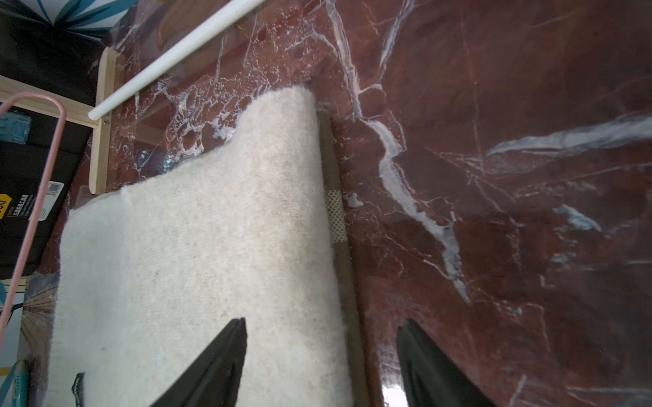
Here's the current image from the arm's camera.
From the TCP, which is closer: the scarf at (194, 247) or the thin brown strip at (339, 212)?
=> The thin brown strip, it's closer.
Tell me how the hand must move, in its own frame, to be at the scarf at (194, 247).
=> Move the gripper 10.7 cm to the left, 3.1 cm down and 9.2 cm forward.
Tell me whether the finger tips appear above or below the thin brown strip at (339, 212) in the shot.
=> In the shot, the finger tips are below the thin brown strip at (339, 212).
